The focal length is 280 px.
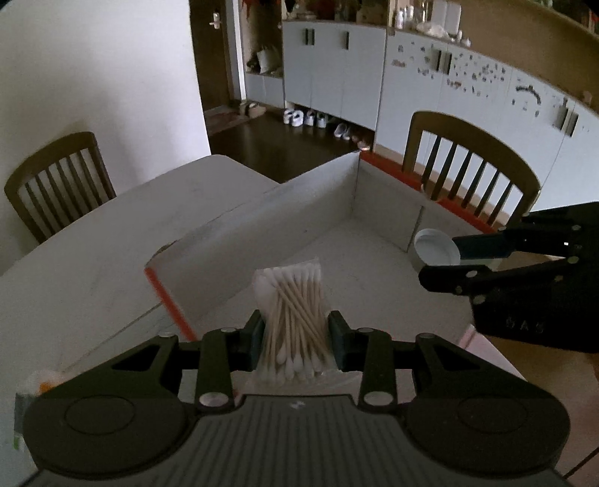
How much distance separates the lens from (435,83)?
4.365 ft

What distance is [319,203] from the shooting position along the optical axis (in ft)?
1.103

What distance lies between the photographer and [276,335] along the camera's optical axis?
0.136 metres

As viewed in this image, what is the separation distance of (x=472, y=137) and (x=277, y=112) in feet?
7.421

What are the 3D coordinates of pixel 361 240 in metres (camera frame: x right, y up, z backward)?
(0.087, 0.012, -0.374)

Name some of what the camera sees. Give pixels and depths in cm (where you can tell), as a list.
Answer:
- small packet (37, 382)
- white table (94, 240): 38.3 cm
- lid (436, 249): 19.6 cm

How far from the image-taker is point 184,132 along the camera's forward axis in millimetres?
1133

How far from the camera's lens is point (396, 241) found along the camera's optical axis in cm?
35.7

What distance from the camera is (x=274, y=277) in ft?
0.507

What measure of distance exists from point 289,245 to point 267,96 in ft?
8.688

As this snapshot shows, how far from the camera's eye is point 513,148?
1182 mm

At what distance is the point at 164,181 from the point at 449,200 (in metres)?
0.475

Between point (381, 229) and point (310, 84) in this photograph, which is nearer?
point (381, 229)

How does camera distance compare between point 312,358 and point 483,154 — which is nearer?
point 312,358

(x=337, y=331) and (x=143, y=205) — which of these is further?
(x=143, y=205)

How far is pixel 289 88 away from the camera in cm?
223.2

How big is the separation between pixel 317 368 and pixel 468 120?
176.7cm

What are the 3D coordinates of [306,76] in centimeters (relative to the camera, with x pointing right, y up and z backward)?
(7.7, 143.8, -201.9)
